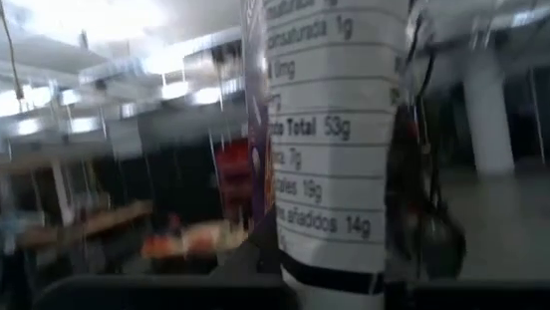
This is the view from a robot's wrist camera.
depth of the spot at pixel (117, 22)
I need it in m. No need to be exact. It's 3.4 meters away.
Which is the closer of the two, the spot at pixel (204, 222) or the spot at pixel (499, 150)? The spot at pixel (204, 222) is closest.
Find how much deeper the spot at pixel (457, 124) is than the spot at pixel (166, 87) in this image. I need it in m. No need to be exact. It's 0.8 meters deeper.
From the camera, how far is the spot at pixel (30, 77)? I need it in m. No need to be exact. About 3.8 meters from the camera.
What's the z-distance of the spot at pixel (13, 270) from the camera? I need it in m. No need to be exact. Maybe 3.3 meters.
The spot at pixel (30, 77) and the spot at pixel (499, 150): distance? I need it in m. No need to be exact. It's about 6.6 meters.
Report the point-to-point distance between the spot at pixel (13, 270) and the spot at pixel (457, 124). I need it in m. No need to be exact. Best guess: 6.2 meters.
